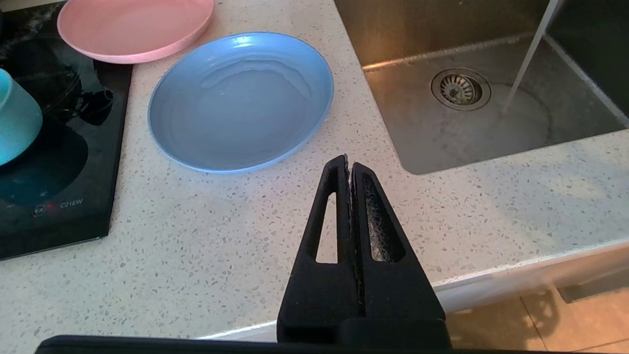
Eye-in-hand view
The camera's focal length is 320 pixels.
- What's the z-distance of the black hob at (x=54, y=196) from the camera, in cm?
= 32.1
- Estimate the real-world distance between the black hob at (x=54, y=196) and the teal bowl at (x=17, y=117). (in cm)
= 9.7
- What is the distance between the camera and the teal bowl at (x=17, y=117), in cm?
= 33.5
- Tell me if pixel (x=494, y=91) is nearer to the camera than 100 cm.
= yes
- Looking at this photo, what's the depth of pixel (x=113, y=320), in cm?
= 26.2
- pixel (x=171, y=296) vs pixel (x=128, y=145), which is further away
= pixel (x=128, y=145)
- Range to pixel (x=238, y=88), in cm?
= 38.5
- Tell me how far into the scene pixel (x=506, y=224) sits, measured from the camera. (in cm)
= 27.9
